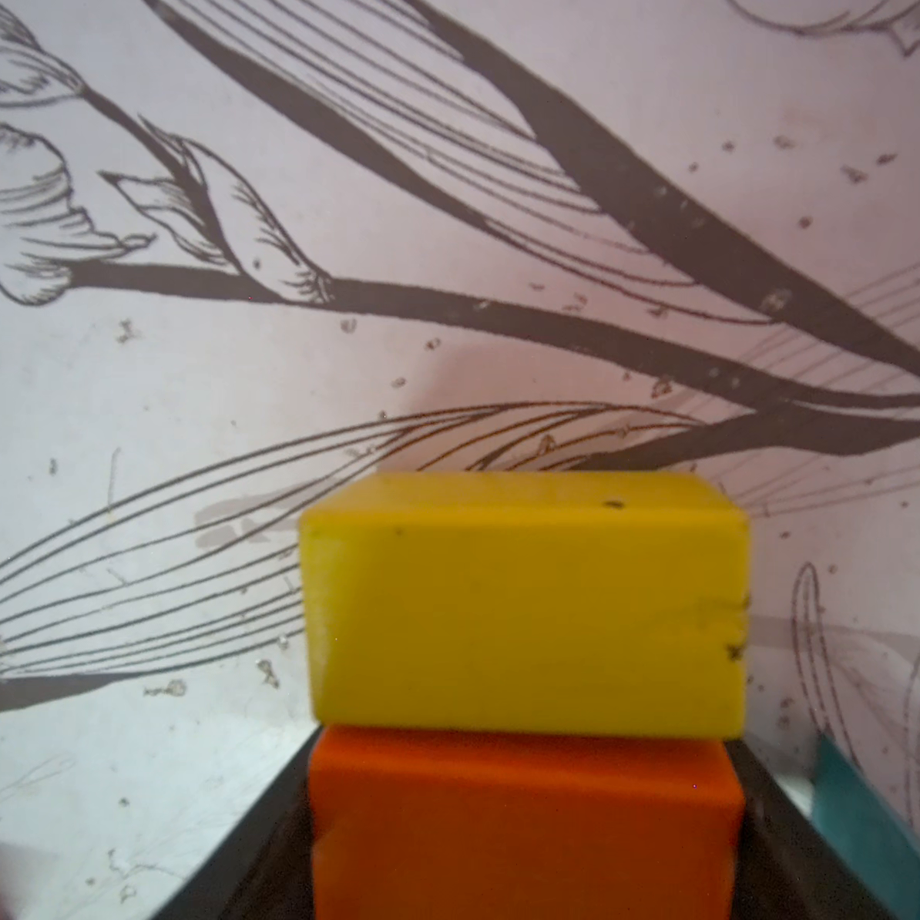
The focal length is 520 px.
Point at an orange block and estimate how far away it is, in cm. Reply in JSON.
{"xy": [525, 820], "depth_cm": 7.0}
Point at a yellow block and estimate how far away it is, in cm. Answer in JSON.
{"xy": [525, 605], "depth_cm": 6.9}
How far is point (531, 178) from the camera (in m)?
0.091
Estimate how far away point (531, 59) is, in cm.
8.9
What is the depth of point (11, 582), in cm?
10.9
